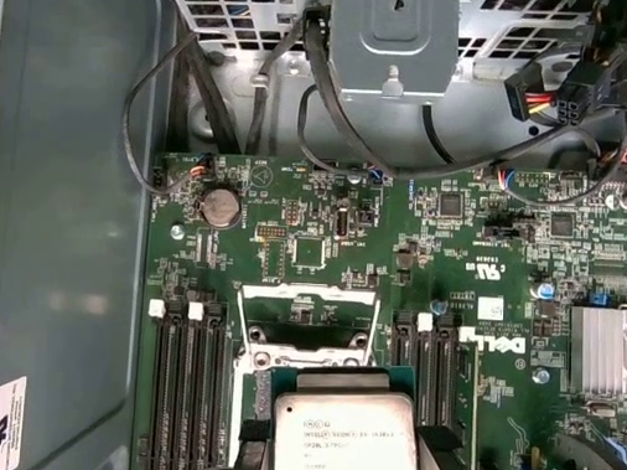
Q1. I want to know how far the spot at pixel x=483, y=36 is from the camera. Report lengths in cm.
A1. 24.8cm

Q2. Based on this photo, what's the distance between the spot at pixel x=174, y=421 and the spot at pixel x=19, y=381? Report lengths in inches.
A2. 4.5in

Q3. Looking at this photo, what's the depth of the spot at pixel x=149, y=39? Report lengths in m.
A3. 0.254m

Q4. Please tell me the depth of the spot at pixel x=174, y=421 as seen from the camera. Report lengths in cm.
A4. 25.8cm

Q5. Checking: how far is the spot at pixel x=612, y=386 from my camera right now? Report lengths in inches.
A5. 9.8in

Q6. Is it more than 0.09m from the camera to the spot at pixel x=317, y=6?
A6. Yes

